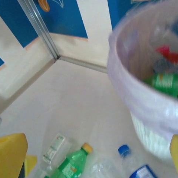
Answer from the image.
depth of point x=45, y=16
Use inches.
About 25.7 inches from the camera.
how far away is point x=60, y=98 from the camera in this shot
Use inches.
The depth is 23.6 inches.
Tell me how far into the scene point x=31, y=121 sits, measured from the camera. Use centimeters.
Approximately 56.7 centimeters.
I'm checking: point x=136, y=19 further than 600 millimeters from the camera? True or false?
False
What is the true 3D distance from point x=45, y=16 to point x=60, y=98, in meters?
About 0.370 meters, straight-line.
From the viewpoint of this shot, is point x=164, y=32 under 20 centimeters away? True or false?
False
